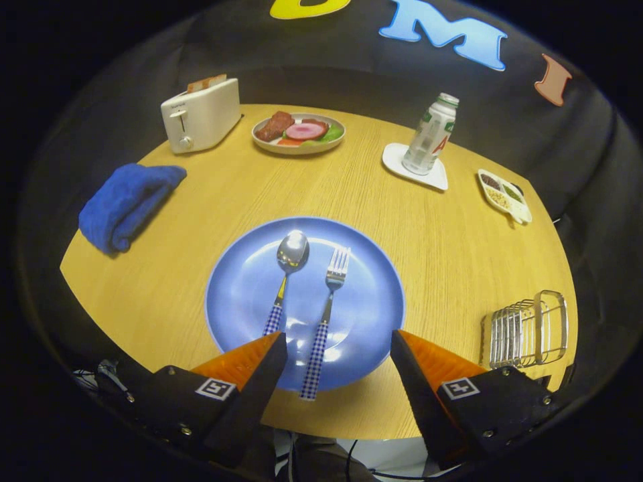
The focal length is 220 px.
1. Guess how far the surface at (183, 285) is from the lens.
approx. 0.229 metres
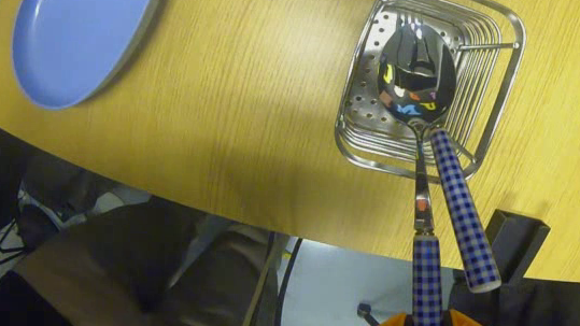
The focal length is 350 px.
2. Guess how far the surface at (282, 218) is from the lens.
approx. 0.298 metres
